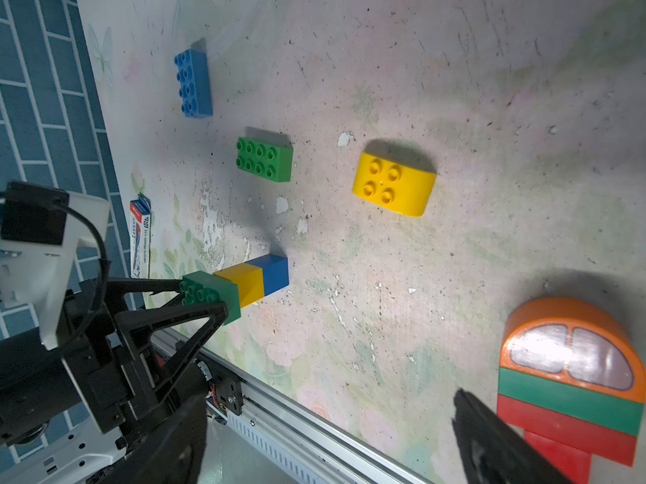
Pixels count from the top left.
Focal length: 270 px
How far does the camera sit from point <456, 343> in cm?
21.6 centimetres
the depth at point <474, 341> in cm?
20.8 centimetres
Tell me the distance from the viewpoint to point <8, 28>. Measure in cm.
49.4 centimetres
Between point <366, 216> and point <485, 441>, what's closest to the camera?
point <485, 441>
distance camera point <493, 197>
Measure in cm.
18.4 centimetres
Can you tell how far point <235, 382> is from the camera in cm?
43.5 centimetres
